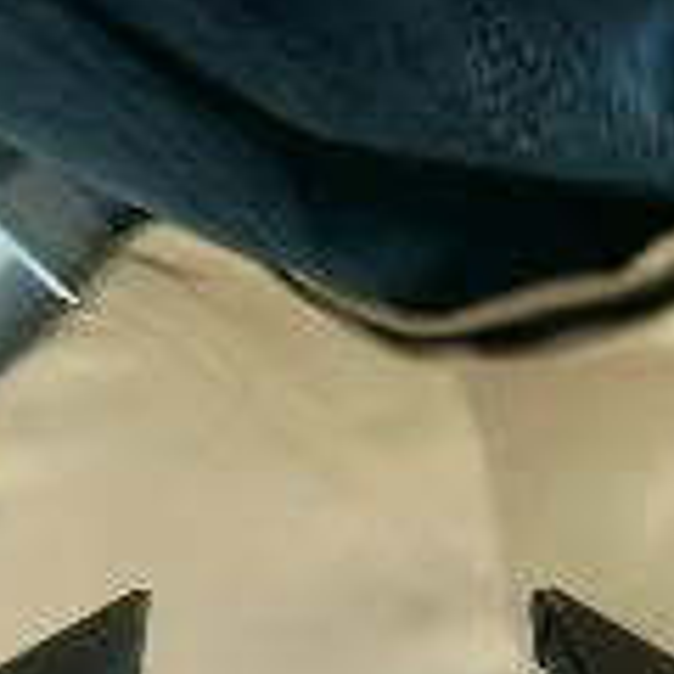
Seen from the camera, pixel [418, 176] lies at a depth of 23.1 cm.
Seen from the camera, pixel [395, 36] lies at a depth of 19.5 cm.
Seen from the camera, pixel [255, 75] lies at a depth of 20.1 cm.
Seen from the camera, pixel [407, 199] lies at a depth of 23.4 cm.
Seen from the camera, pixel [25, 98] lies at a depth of 20.7 cm.
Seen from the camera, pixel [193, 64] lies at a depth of 20.3 cm.
